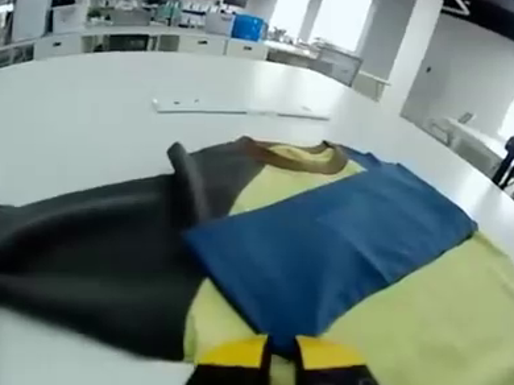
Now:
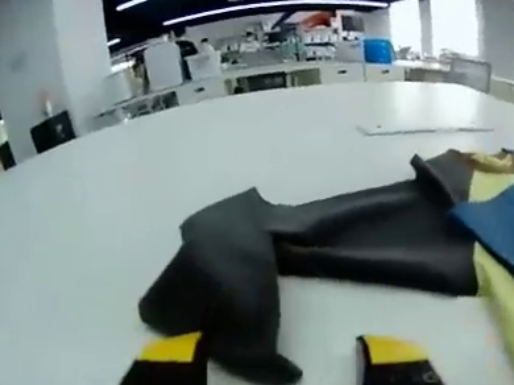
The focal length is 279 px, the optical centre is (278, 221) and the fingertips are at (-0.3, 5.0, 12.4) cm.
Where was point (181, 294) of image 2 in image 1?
out of view
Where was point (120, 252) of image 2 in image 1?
out of view
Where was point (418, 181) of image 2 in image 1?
[173, 178]
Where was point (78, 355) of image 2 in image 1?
out of view
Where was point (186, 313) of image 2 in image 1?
out of view
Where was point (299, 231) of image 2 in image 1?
out of view
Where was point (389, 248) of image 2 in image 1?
[89, 279]
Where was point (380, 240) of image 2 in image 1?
[84, 266]
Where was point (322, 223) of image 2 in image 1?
[19, 237]
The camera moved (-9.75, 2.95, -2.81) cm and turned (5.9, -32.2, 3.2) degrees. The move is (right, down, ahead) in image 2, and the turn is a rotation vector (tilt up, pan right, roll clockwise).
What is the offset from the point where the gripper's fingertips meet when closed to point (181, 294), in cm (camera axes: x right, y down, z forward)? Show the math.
In image 1: out of view, so can't triangulate
Depth ≈ 13.7 cm
Right of the camera ≈ -5.1 cm
Down from the camera ≈ 3.8 cm
Offset = (right, down, depth) - fingertips = (-5.1, 3.8, 13.7) - (-0.3, 5.0, 12.4) = (-4.8, -1.2, 1.3) cm
Between the fingers? maybe
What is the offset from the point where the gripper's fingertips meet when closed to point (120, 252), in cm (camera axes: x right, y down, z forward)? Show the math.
In image 1: out of view, so can't triangulate
Depth ≈ 21.7 cm
Right of the camera ≈ -13.9 cm
Down from the camera ≈ 2.7 cm
Offset = (right, down, depth) - fingertips = (-13.9, 2.7, 21.7) - (-0.3, 5.0, 12.4) = (-13.6, -2.3, 9.3) cm
Between the fingers? no
